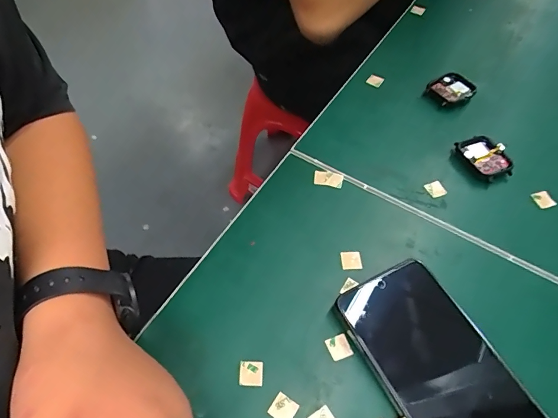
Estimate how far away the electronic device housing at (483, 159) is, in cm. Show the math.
Endpoints: (454, 144), (512, 174)
Actual size ~ 6.0 cm
Size in the image = sqrt((512 - 454)**2 + (174 - 144)**2) = 65 px
Focal length ~ 400 px
Depth = focal length * actual size / size in the image = 400 * 6.0 / 65 = 36.9 cm
